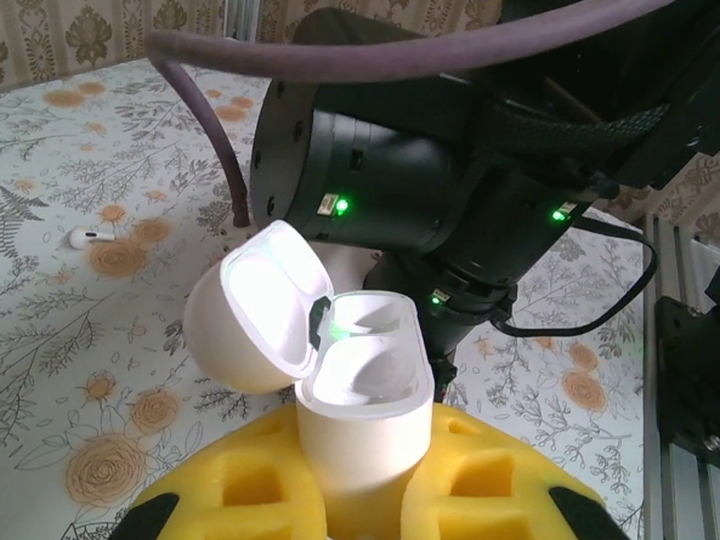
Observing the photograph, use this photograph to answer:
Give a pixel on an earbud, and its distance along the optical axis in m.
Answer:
[89,236], 0.366 m

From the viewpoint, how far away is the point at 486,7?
25.35 inches

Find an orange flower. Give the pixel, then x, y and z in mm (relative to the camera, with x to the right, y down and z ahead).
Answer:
[119,259], at (-192, -9, 374)

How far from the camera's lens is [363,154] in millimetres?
134

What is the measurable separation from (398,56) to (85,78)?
607 mm

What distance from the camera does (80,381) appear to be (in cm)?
29.5

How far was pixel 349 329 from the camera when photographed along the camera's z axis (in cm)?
9.9

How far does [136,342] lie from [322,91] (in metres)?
0.266

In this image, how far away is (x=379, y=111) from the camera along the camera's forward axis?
132mm

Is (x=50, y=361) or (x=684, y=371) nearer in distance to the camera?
(x=50, y=361)

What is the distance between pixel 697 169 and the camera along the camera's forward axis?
63.3cm

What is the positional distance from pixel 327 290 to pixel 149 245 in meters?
0.337

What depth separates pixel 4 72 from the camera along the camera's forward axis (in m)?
0.525

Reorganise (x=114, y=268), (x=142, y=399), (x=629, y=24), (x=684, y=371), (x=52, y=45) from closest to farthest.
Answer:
(x=629, y=24)
(x=142, y=399)
(x=114, y=268)
(x=684, y=371)
(x=52, y=45)

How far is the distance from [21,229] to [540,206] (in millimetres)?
390

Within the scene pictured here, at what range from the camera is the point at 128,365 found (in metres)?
0.310

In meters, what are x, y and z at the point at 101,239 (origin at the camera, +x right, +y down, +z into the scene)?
(-0.211, -0.025, 0.380)

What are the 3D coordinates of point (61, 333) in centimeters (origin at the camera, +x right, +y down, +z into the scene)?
(-20.1, 4.3, 31.4)

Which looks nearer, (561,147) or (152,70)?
(561,147)
